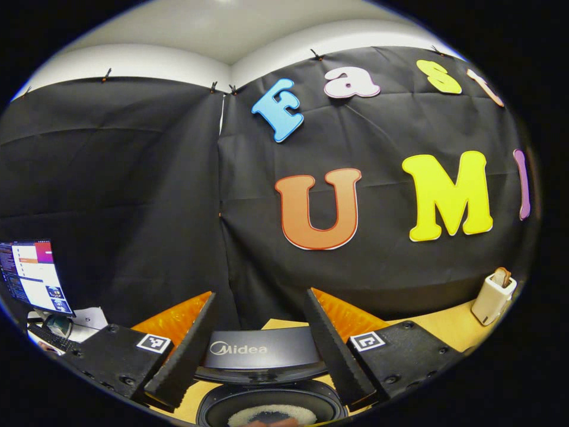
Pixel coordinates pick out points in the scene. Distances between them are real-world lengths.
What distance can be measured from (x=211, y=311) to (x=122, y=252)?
2.235 feet

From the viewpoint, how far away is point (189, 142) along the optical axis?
724 mm

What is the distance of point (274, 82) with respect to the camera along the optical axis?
71.2 centimetres

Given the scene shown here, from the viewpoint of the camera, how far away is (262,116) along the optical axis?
2.505ft

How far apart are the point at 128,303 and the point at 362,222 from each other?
93.7 cm

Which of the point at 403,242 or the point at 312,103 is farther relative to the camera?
the point at 312,103

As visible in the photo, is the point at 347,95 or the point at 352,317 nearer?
the point at 352,317

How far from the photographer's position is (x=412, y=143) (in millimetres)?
442

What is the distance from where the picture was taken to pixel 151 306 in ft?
1.731

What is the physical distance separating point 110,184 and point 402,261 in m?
1.043

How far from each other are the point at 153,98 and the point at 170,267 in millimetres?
871

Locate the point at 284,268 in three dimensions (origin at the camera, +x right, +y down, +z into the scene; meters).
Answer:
(0.002, 0.221, 0.640)

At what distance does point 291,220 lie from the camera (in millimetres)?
657

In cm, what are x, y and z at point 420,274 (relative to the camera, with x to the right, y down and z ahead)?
(42.5, 20.6, 43.8)

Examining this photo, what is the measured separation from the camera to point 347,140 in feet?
1.897

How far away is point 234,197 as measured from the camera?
76.0 cm

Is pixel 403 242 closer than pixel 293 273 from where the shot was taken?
Yes
